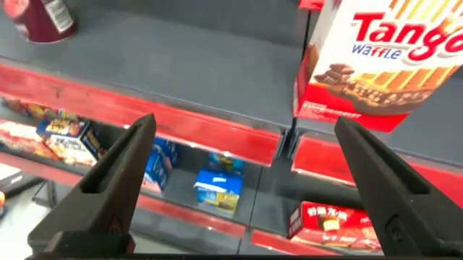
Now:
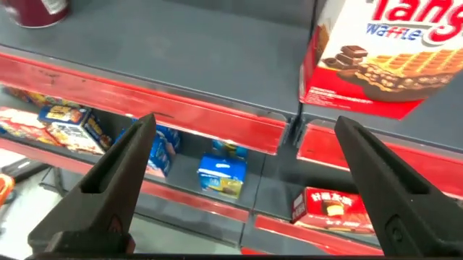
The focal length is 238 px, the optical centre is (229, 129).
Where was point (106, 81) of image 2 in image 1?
[109, 95]
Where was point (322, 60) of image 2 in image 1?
[313, 76]
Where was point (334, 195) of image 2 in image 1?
[330, 209]
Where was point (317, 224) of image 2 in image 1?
[314, 240]
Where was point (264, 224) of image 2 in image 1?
[260, 240]
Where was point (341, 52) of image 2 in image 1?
[330, 69]
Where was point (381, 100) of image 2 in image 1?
[370, 114]
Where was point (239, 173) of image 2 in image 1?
[235, 187]
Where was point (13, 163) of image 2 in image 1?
[6, 178]
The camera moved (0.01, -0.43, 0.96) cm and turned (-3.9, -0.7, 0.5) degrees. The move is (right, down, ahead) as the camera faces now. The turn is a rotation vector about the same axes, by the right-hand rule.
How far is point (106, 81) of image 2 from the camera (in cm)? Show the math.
Match in image 1: (109, 95)
Lens distortion: small
Corrected for the turn = (109, 95) rotated by (3.9, 0.7, -0.5) degrees = (111, 80)
Shift in x = 111 - 106 = 5 px, too small to triangulate
Depth by eye ~ 25.0 cm
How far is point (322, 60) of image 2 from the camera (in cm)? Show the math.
Match in image 1: (313, 76)
Lens distortion: small
Corrected for the turn = (313, 76) rotated by (3.9, 0.7, -0.5) degrees = (317, 58)
Shift in x = 317 - 322 = -5 px, too small to triangulate
Depth by eye ~ 18.4 cm
